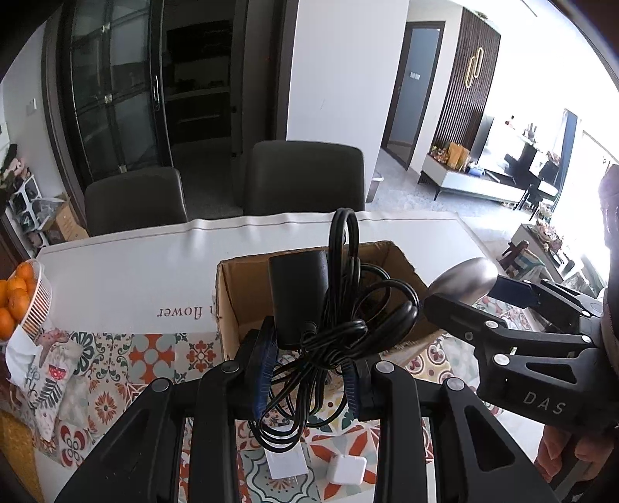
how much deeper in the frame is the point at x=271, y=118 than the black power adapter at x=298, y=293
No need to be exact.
1117 millimeters
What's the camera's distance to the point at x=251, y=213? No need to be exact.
742 millimeters
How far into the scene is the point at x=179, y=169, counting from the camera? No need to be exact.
2248 millimeters
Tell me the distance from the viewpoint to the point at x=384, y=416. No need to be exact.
61 millimeters
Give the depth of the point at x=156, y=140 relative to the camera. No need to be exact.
1106 millimeters
